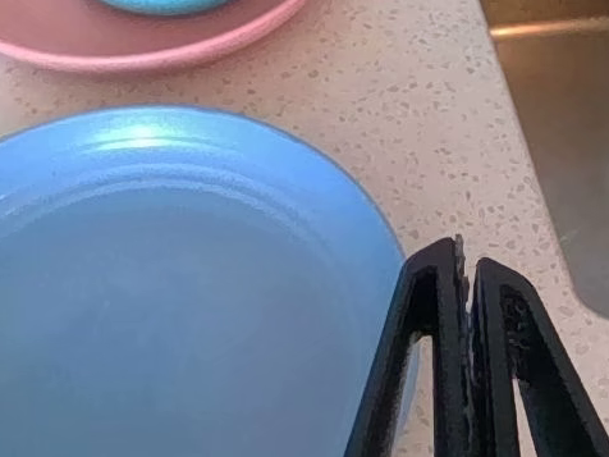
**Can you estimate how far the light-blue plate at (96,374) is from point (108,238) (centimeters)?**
About 5.5 cm apart.

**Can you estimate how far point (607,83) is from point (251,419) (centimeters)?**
About 49.7 cm apart.

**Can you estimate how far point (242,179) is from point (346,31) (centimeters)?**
About 11.1 cm apart.

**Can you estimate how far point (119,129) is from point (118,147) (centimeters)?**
About 0.7 cm apart.

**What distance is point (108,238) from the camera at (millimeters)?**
Estimated at 322 mm.

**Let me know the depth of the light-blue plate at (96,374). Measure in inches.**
Its depth is about 11.5 in.

